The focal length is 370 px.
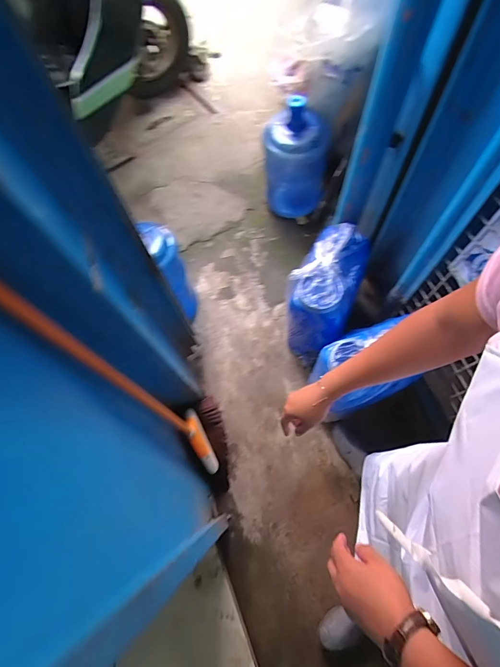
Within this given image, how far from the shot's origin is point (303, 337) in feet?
3.984

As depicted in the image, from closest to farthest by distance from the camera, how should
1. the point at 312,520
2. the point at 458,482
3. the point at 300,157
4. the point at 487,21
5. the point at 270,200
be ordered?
the point at 458,482 → the point at 487,21 → the point at 312,520 → the point at 300,157 → the point at 270,200

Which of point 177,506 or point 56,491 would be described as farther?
point 177,506

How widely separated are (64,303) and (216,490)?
0.883 m

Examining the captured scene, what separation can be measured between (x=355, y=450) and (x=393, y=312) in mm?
472

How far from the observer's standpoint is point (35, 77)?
1.465 feet

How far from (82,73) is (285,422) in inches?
54.81

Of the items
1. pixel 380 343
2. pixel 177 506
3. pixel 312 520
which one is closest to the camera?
pixel 380 343

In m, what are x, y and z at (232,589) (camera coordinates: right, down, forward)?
(-0.053, 0.751, 1.089)

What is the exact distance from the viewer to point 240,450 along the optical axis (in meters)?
1.272

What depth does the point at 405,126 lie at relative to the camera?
0.925 meters

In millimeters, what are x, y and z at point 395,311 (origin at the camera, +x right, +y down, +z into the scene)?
(485, -75, 1238)

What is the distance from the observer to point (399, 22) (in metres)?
0.693

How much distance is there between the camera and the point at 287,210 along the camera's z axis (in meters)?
1.618

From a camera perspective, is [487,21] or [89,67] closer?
[487,21]

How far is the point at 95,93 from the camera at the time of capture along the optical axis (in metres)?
1.376

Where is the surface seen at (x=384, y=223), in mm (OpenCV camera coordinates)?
(397, -323, 1091)

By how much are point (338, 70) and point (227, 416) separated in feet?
4.077

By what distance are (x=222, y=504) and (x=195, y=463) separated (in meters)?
0.226

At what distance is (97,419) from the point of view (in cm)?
73.3

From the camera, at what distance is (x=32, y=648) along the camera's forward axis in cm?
55.8

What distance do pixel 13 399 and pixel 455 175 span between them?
103.1 cm

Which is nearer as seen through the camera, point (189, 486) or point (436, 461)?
point (436, 461)
